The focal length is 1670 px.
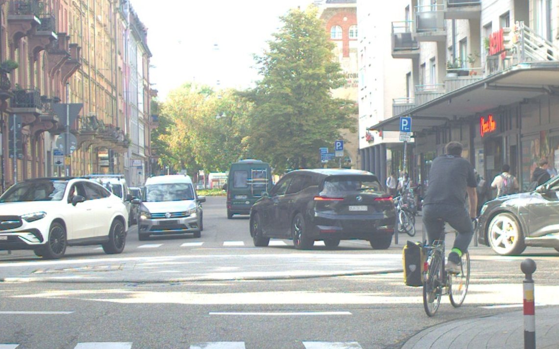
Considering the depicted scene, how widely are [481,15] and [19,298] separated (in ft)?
110

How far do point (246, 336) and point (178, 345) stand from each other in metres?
0.99

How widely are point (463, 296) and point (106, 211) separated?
17.4 m

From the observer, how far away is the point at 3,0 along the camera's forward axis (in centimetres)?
5619

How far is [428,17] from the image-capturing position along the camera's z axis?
68.1 meters

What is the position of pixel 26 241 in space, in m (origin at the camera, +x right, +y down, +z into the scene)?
(-4.91, 1.30, 32.41)

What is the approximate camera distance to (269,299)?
19703 millimetres

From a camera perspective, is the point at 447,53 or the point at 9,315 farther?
the point at 447,53

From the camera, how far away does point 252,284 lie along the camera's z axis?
22.0m

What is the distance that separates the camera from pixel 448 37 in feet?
195

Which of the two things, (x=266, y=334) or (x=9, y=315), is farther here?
(x=9, y=315)

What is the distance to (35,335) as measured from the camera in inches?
622

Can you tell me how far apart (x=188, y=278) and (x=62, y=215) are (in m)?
10.0

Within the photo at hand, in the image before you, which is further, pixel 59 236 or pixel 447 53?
pixel 447 53

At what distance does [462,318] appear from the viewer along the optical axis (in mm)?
17342

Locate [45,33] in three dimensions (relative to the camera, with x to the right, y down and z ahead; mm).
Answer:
(-9317, -5570, 66547)

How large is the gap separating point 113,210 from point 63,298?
1422 centimetres

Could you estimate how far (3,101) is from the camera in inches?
2145

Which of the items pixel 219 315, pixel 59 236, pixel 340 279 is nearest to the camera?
pixel 219 315

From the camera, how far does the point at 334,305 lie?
1888 cm

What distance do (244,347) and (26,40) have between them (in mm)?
51531

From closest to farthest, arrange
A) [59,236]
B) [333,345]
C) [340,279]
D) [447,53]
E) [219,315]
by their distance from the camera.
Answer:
[333,345], [219,315], [340,279], [59,236], [447,53]

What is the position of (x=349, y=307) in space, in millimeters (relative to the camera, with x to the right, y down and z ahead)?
(784, 1476, 18681)
